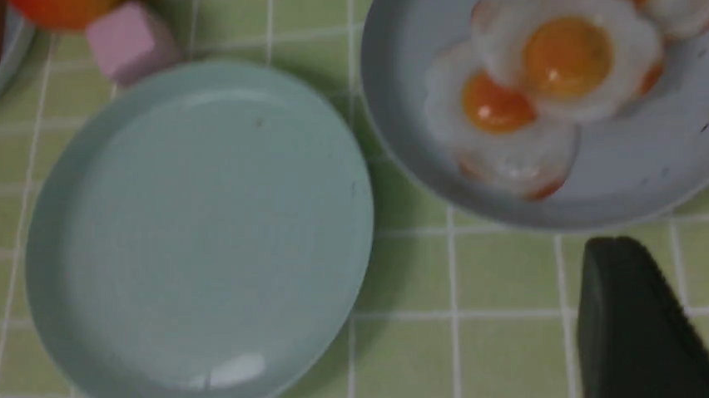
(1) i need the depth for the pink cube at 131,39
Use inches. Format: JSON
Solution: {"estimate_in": 15.7}
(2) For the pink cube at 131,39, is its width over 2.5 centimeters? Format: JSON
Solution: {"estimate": true}
